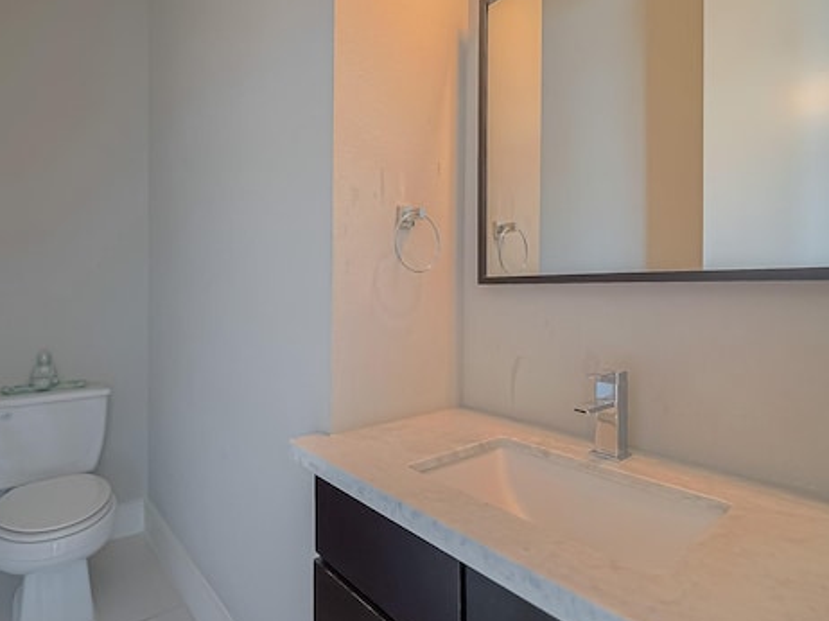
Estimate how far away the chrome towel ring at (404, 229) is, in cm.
121.1
